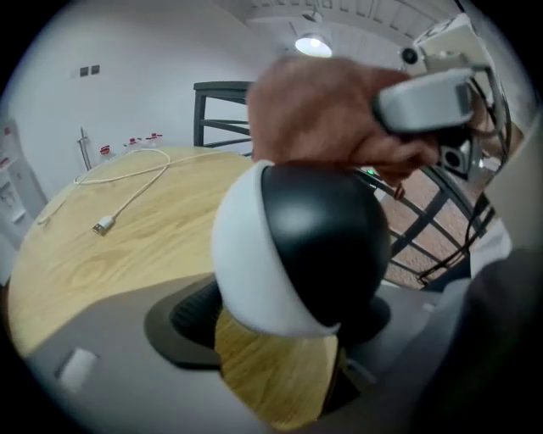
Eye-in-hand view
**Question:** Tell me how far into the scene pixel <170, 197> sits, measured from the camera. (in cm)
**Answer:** About 14.8 centimeters

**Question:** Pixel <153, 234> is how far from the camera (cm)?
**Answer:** About 10.4 centimeters

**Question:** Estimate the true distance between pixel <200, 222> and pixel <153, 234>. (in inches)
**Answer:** About 2.1 inches

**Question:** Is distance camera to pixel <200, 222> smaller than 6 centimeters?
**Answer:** No

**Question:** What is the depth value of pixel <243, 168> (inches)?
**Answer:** About 10.7 inches

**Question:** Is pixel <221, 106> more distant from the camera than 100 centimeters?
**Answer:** Yes

